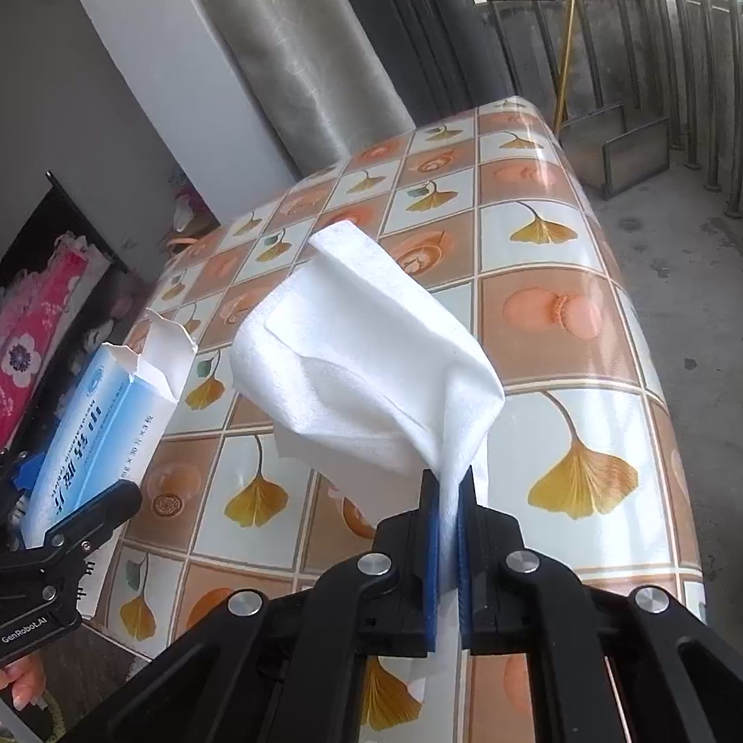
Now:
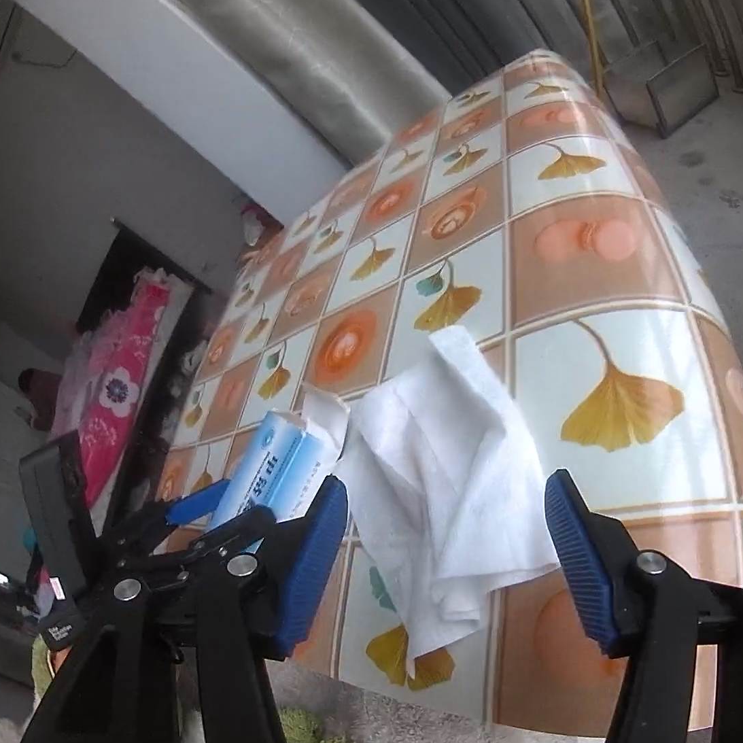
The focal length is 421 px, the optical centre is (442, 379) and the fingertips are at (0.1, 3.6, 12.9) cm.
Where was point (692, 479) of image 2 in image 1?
[642, 546]
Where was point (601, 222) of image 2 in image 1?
[571, 297]
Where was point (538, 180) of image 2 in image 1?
[510, 240]
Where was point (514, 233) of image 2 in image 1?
[484, 291]
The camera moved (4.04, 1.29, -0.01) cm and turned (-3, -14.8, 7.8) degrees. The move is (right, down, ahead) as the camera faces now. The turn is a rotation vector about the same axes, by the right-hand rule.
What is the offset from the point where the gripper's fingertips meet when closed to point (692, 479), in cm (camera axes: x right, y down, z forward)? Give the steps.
Same point in image 1: (642, 546)
Lens distortion: noticeable, but triangulation still works here
Corrected for the turn = (642, 546) rotated by (3, 14.8, -7.8) degrees = (816, 508)
Parallax in x = 816 - 692 = 124 px
Pixels from centre = 816 - 442 = 374 px
Depth = (focal length * move right - pixels from centre * move ahead) / parallax = (421 * 4.04 - 374 * (-0.01)) / 124 = (1700.84 - (-3.74)) / 124 = 1704.58 / 124 = 13.7 cm
Right of the camera: about 9.6 cm
Down from the camera: about 3.9 cm
Offset = (right, down, depth) - fingertips = (9.6, 3.9, 13.7) - (0.1, 3.6, 12.9) = (9.5, 0.3, 0.8) cm
Is that point where the fingertips would close? no
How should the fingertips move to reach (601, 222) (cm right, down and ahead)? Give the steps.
Same point in image 1: (571, 297)
Lens distortion: too large to triangulate
Depth: about 22.0 cm
Right of the camera: about 9.3 cm
Down from the camera: about -9.1 cm
Offset = (right, down, depth) - fingertips = (9.3, -9.1, 22.0) - (0.1, 3.6, 12.9) = (9.2, -12.7, 9.1) cm
Is that point where the fingertips would close? no
